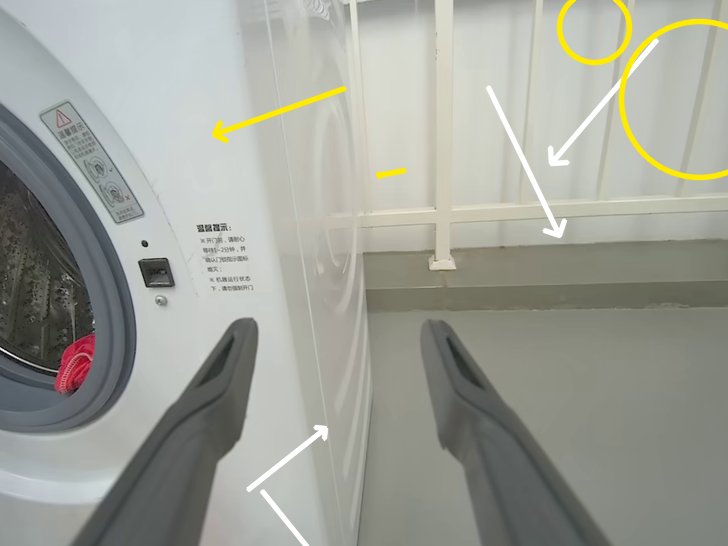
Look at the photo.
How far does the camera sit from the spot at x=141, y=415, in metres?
about 0.348 metres
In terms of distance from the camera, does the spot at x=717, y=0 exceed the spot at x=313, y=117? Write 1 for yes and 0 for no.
1
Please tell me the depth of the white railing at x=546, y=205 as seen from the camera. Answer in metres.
about 1.199 metres
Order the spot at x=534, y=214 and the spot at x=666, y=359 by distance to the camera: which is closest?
the spot at x=666, y=359
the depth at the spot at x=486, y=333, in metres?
about 1.070 metres
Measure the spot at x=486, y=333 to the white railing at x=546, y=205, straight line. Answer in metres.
about 0.410 metres
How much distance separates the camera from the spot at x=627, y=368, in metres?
about 0.906 metres
